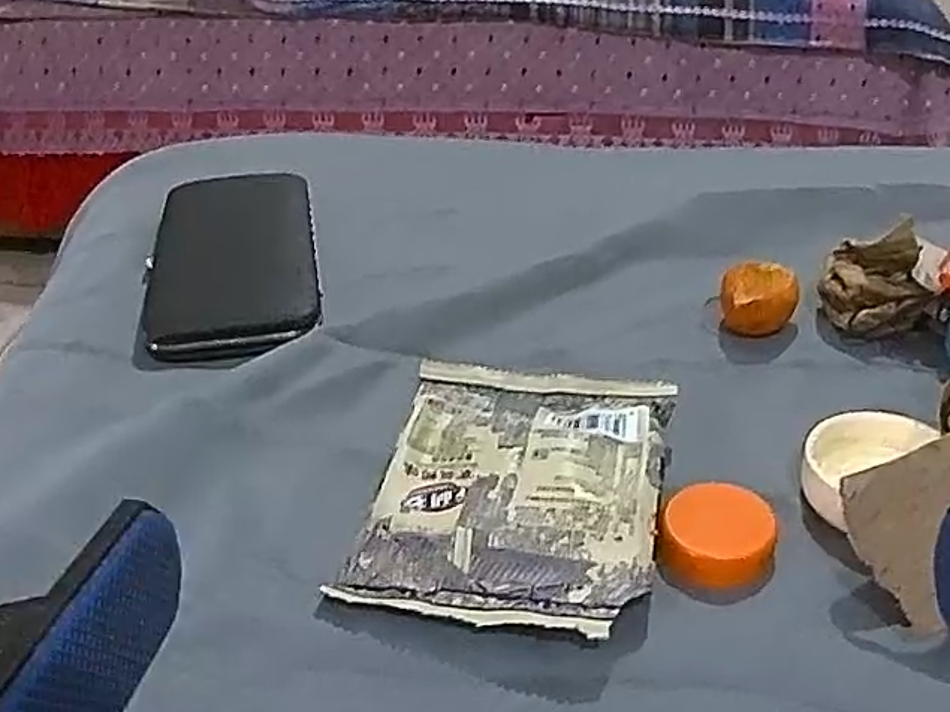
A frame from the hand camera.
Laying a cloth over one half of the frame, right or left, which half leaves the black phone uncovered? right
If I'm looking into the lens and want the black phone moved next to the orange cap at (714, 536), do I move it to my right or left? left
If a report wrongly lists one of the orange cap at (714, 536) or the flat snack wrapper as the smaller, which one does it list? the flat snack wrapper
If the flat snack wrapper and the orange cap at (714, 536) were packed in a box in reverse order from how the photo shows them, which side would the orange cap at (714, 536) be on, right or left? left
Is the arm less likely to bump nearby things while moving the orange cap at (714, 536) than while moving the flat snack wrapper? yes
